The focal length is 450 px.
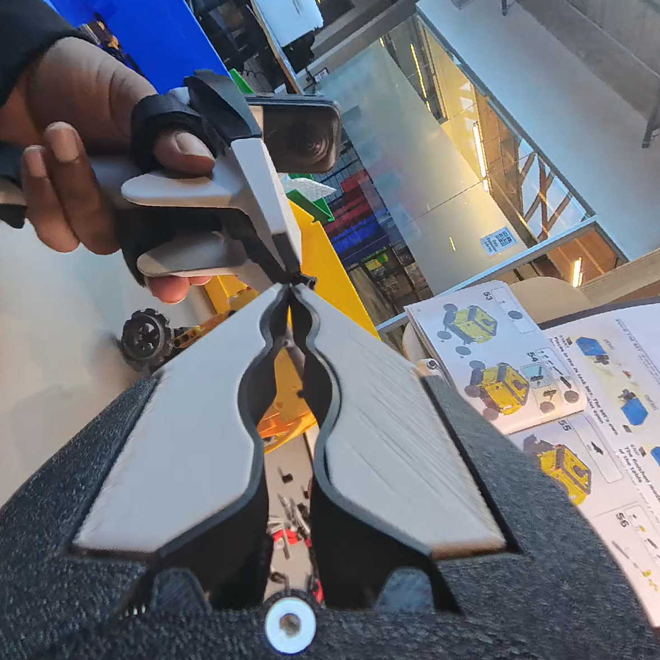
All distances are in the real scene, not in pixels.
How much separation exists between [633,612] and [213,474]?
6.0 cm

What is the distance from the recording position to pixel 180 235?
21.0 cm

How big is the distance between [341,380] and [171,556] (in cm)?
4.7

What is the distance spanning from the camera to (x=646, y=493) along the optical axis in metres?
0.464

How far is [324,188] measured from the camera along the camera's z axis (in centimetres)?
73.2

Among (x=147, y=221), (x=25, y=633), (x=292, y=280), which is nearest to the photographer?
(x=25, y=633)

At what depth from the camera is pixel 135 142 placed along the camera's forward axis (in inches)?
6.94

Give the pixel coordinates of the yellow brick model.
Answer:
[282,407]

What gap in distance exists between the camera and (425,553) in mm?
64

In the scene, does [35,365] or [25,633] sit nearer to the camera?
[25,633]

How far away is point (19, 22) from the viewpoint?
0.198 meters

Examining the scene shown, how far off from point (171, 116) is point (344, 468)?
16.3 centimetres

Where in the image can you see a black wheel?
[148, 337]

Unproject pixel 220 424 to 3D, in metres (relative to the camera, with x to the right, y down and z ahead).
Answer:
(-0.021, 0.017, 0.082)

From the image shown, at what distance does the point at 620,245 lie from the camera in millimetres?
3745

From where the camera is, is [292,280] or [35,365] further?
[35,365]

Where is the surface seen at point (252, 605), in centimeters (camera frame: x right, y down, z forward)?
(-5.1, 17.2, 27.8)

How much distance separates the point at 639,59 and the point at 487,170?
4.820 feet

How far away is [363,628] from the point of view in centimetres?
5.2
